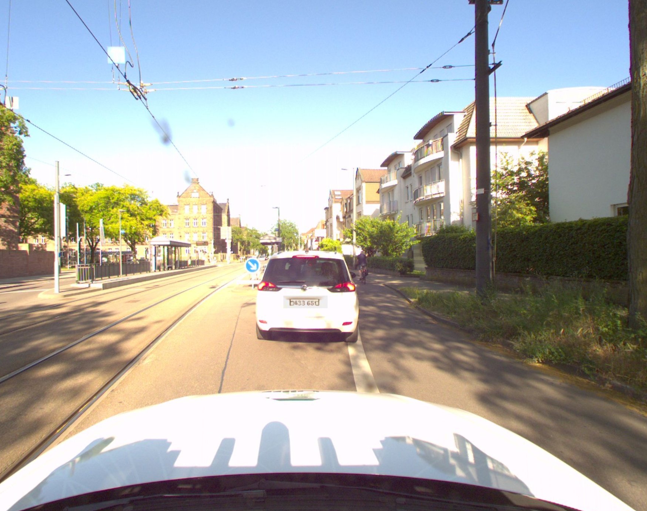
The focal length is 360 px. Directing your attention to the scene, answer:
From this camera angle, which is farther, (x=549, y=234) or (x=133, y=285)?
(x=133, y=285)

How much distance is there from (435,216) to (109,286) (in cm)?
2298

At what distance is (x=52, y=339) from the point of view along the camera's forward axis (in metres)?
6.35

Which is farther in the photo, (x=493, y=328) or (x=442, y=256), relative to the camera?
(x=442, y=256)

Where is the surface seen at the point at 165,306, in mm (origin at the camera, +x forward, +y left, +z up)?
(10978, 5077, -1589)

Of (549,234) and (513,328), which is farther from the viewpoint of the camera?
(549,234)

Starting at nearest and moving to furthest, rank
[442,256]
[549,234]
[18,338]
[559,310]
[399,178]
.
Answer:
[559,310], [18,338], [549,234], [442,256], [399,178]

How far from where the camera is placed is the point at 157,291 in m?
15.5

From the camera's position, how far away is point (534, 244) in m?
11.8

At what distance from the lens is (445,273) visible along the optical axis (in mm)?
17773

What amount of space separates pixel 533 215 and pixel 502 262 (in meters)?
5.87

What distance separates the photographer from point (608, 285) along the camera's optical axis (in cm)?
635

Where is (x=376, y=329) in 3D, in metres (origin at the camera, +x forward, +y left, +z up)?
(7.67, -1.06, -1.51)

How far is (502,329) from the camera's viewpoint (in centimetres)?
660

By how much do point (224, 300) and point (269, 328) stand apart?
268 inches

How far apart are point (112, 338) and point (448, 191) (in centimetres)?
2403

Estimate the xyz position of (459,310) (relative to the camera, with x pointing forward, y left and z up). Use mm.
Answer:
(8347, -2935, -1200)

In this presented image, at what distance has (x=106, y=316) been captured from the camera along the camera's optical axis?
908 centimetres

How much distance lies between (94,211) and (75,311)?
48.2 metres

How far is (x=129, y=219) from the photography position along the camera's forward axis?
4935 cm

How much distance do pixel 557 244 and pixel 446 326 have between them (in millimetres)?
5167

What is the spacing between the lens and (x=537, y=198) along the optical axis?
19.5 meters

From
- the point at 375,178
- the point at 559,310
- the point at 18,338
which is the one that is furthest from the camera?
the point at 375,178
